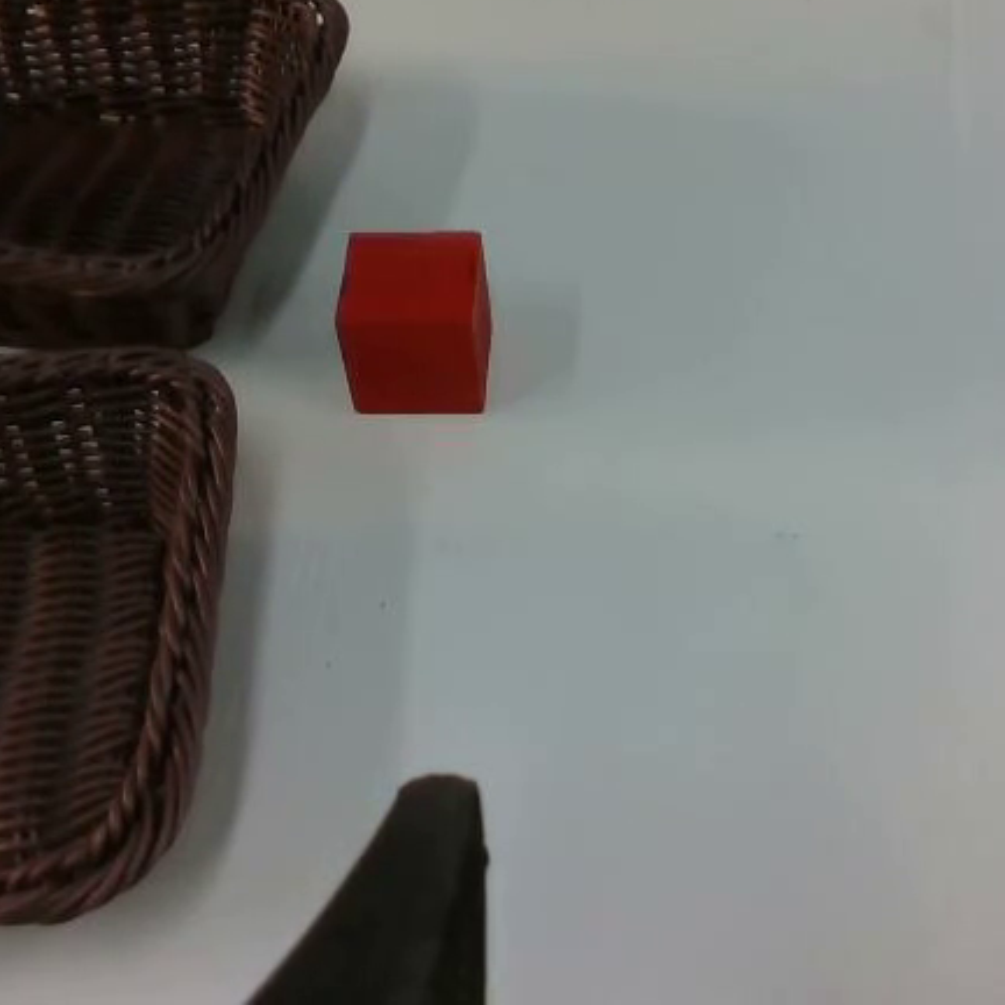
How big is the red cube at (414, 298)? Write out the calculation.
Real size ≈ 6.6 cm
Opposite edges: (414, 233), (414, 412)
Size in the image = 412 − 233 = 179 px
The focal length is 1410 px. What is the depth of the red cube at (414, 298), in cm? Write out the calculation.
Depth = focal length × real size / size in the image = 1410 × 6.6 / 179 = 52.0 cm
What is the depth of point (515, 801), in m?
0.43
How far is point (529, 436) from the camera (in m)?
0.52
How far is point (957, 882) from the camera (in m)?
0.40
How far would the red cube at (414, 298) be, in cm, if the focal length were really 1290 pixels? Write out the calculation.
Depth = focal length × real size / size in the image = 1290 × 6.6 / 179 = 47.6 cm
